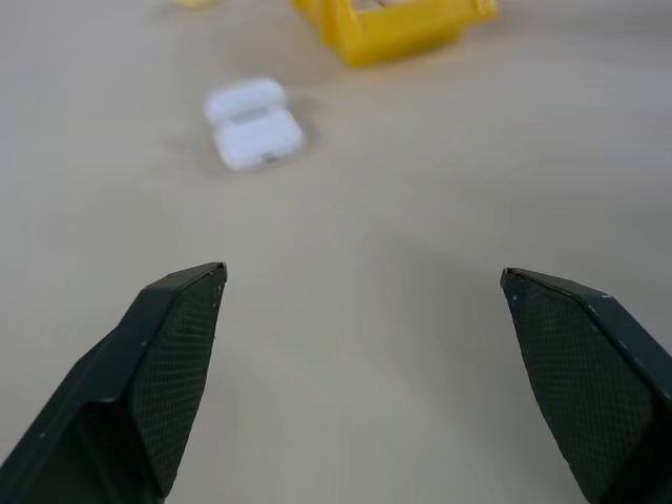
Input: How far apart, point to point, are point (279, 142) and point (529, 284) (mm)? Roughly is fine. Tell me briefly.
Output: roughly 188 millimeters
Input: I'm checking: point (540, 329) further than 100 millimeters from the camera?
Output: no
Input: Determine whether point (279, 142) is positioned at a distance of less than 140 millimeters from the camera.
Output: no
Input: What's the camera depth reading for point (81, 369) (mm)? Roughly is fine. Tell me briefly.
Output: I'd say 61 millimeters.
